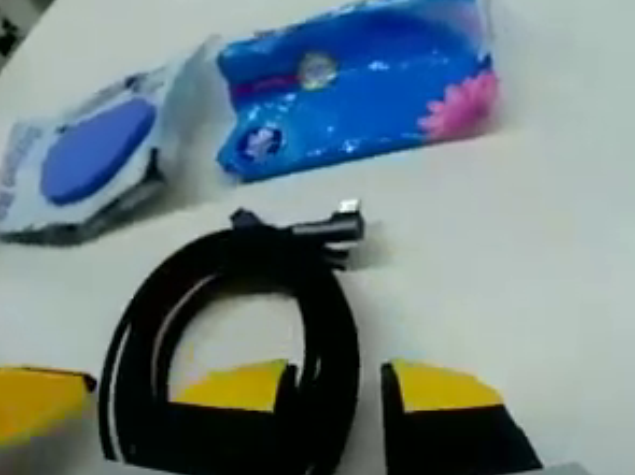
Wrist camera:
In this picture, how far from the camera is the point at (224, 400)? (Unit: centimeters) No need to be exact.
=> Around 9 centimeters.
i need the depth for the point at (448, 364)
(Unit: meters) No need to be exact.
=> Around 0.13 meters.
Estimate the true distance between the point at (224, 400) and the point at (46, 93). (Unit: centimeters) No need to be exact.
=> Around 46 centimeters.
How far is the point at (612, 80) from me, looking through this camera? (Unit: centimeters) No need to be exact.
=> Around 14 centimeters.
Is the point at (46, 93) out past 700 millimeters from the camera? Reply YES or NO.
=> NO.
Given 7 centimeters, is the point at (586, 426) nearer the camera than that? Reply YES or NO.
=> NO.
